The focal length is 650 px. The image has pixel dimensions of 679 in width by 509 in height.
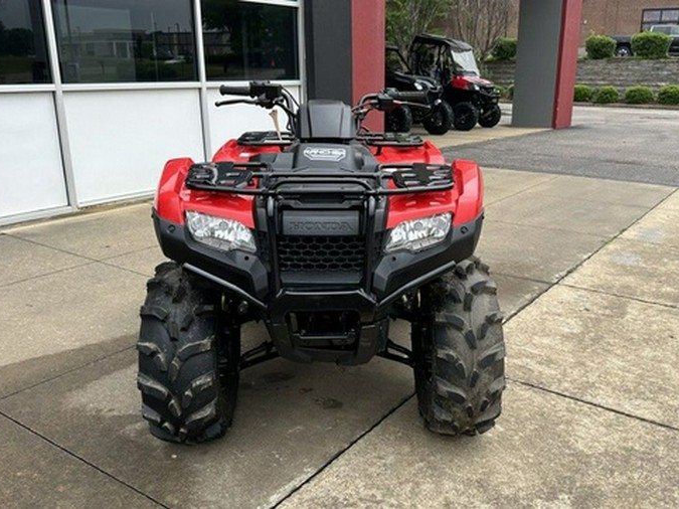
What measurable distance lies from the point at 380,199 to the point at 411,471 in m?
1.06

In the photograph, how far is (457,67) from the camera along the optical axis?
50.4ft

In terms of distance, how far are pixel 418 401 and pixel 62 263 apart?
11.3 ft

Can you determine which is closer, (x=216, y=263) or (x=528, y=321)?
(x=216, y=263)

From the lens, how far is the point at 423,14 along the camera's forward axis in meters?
24.1

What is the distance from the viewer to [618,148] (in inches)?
489

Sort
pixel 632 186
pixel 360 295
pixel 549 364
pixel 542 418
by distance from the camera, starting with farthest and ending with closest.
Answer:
pixel 632 186 > pixel 549 364 > pixel 542 418 > pixel 360 295

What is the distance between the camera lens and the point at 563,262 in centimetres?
510

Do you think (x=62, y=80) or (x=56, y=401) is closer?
(x=56, y=401)

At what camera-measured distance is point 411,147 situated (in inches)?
126

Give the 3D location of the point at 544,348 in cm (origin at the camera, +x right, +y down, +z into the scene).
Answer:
(114, 52, 353)

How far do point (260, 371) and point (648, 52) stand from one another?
32.5 metres

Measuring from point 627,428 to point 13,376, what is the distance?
291 centimetres

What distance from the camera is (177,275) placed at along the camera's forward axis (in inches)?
103

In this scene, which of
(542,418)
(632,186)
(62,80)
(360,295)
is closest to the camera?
(360,295)

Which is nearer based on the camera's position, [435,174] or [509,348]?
[435,174]

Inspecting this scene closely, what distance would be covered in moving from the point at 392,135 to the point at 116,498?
2.03 meters

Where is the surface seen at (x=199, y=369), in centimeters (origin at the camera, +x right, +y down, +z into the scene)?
(-52, 43, 244)

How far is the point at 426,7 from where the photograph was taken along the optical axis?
77.5 ft

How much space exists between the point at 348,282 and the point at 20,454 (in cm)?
152

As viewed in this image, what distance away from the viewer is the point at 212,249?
7.68 feet

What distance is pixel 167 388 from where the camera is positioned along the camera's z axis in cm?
244

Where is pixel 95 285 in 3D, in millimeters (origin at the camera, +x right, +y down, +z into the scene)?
(-1695, 213, 4616)
